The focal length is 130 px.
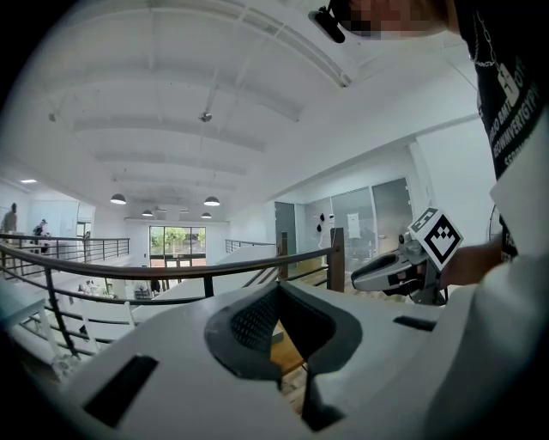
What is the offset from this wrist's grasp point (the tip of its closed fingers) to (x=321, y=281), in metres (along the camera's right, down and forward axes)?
(0.577, 0.743, 1.415)

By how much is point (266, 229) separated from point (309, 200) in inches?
81.49

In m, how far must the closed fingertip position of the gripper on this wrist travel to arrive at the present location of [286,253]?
2.976

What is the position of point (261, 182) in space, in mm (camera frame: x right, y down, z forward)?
(-434, -1109, 3822)

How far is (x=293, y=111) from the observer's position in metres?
2.349

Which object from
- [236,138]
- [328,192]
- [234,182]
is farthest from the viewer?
[234,182]

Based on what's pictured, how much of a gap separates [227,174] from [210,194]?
1.923 metres

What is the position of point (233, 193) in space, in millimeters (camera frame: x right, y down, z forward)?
(-2067, -1265, 6191)

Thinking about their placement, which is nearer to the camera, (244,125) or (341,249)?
(341,249)

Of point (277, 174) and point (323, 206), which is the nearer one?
point (277, 174)

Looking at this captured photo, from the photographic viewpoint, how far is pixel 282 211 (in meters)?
4.618

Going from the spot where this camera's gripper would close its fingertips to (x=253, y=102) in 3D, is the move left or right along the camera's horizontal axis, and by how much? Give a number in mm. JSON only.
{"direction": "left", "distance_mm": 417}

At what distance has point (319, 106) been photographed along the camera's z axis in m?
1.943

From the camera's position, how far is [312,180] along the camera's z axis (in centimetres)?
235.4

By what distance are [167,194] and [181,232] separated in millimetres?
2096

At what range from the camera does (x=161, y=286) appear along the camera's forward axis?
5.795 m

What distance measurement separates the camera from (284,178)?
286.3 centimetres

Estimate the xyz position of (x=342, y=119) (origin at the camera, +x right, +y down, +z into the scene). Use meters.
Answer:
(1.052, -1.575, 1.605)

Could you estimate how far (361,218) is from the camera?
129.26 inches

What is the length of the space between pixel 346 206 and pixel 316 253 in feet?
9.455

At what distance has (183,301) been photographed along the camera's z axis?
0.700 metres

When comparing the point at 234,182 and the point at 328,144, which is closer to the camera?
the point at 328,144

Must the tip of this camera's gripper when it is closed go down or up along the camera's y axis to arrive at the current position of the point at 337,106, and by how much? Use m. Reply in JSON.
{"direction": "up", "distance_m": 1.925}

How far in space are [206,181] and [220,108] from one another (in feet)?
11.893

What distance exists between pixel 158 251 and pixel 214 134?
6.527 meters

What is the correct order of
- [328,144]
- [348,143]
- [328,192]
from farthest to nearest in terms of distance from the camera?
[328,192] > [328,144] > [348,143]

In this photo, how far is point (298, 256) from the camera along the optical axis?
4.207 feet
